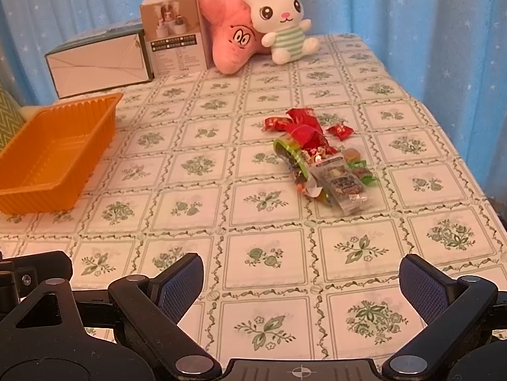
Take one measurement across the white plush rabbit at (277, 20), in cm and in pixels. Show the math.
True span ≈ 11.1 cm
Edge pixels: (255, 30), (303, 11)
Span in the image = √((303 - 255)² + (30 - 11)²) = 52 px
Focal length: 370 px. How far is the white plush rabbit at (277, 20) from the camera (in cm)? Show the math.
Depth = focal length × true span / span in the image = 370 × 11.1 / 52 = 79.0 cm
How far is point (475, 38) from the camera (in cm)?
88.1
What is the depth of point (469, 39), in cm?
88.8
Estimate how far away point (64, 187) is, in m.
0.41
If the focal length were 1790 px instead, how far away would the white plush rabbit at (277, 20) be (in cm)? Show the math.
Depth = focal length × true span / span in the image = 1790 × 11.1 / 52 = 382.1 cm
